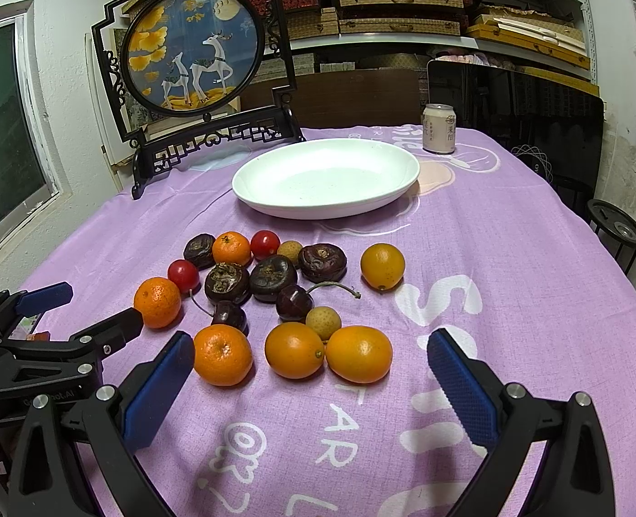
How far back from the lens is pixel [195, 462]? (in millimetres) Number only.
122
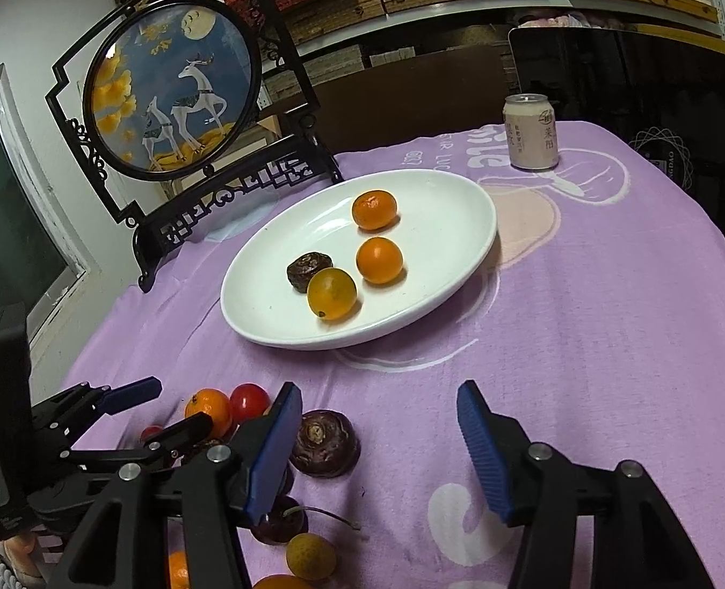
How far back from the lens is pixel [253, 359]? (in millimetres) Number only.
258
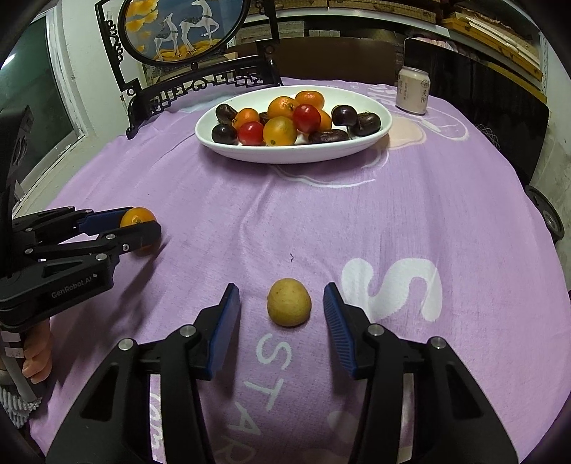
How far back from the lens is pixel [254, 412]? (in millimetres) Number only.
86
